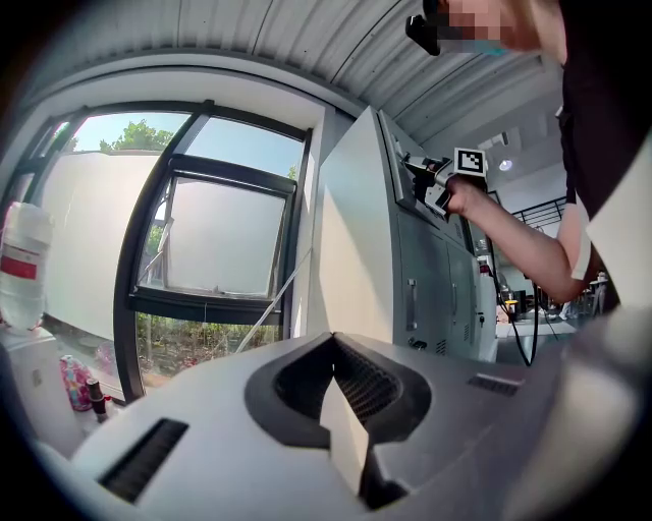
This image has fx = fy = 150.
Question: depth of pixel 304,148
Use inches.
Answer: 42.0 inches

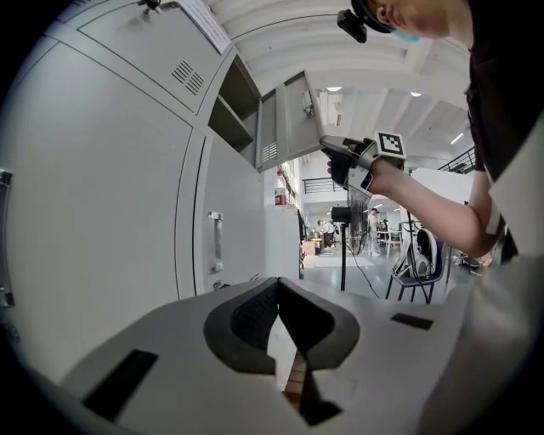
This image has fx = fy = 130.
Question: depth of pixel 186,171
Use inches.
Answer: 6.9 inches

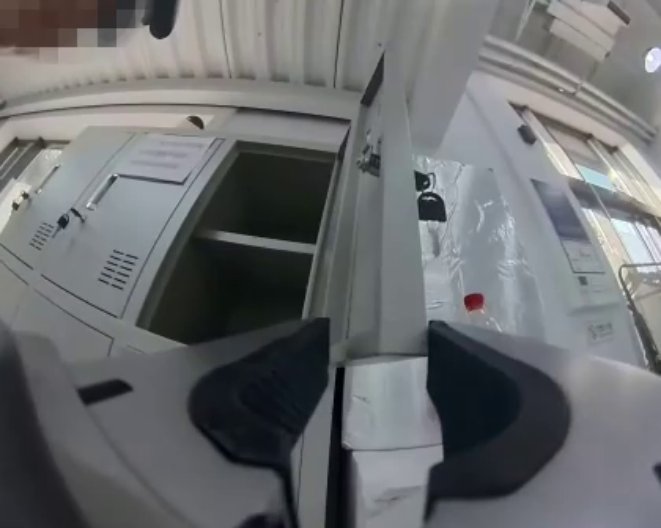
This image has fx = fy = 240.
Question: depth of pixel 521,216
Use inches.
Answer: 37.8 inches

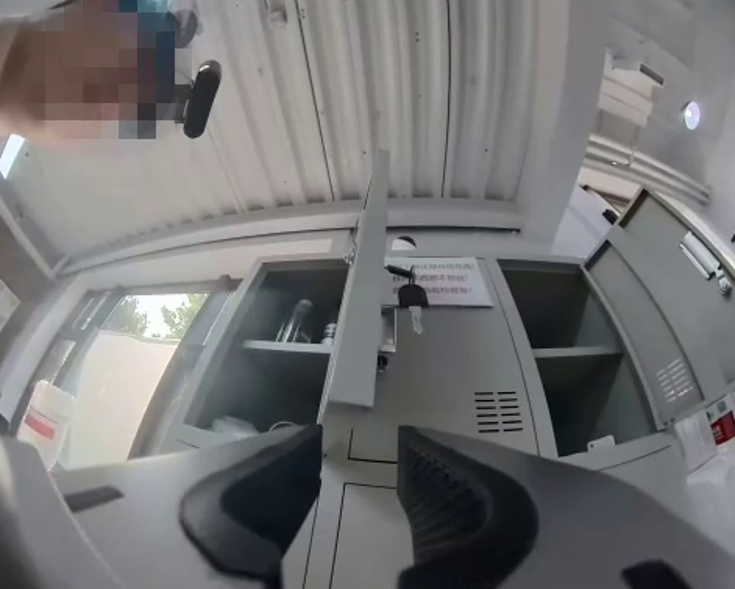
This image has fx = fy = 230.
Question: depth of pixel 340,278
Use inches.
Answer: 24.0 inches

